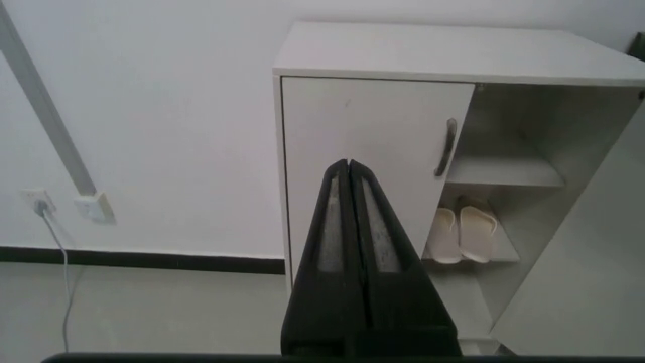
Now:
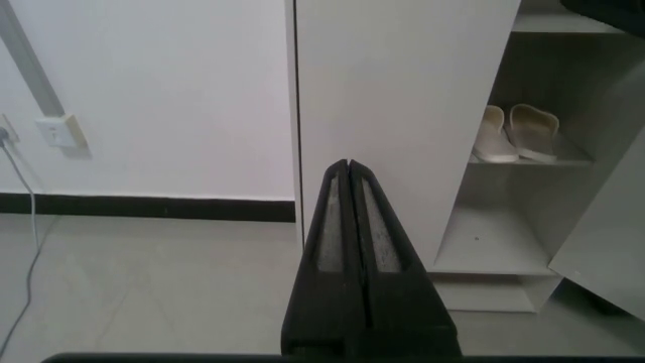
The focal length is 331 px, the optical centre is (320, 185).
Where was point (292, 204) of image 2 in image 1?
[283, 261]
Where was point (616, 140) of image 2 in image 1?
[532, 250]
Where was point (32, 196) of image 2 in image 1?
[64, 252]
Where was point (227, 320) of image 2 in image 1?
out of view
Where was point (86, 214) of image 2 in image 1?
[109, 265]
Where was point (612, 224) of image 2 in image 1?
[529, 311]
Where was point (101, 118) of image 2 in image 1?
[127, 196]
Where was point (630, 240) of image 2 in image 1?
[541, 324]
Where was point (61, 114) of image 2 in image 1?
[94, 193]
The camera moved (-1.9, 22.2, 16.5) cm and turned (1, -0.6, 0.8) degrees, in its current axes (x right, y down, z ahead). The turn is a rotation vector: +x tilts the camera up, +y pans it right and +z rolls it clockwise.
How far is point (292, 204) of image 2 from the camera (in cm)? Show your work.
Match in image 1: (283, 261)
Lens distortion: small
Without the rotation = (283, 261) rotated by (-1, 0.6, -0.8) degrees = (287, 268)
Disparity in y = 268 - 204 = 64 px
Pixels from centre = 268 - 185 = 83 px
Depth = (focal length × move down - pixels from centre × move ahead) / disparity = (331 × 22.2 - 83 × 16.5) / 64 = (7348.2 - 1369.5) / 64 = 5978.7 / 64 = 93.4 cm
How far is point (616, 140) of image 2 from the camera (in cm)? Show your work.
Match in image 1: (532, 250)
Lens distortion: small
Without the rotation = (532, 250) rotated by (-1, 0.6, -0.8) degrees = (539, 253)
Disparity in y = 253 - 140 = 113 px
Pixels from centre = 253 - 185 = 68 px
Depth = (focal length × move down - pixels from centre × move ahead) / disparity = (331 × 22.2 - 68 × 16.5) / 113 = (7348.2 - 1122) / 113 = 6226.2 / 113 = 55.1 cm
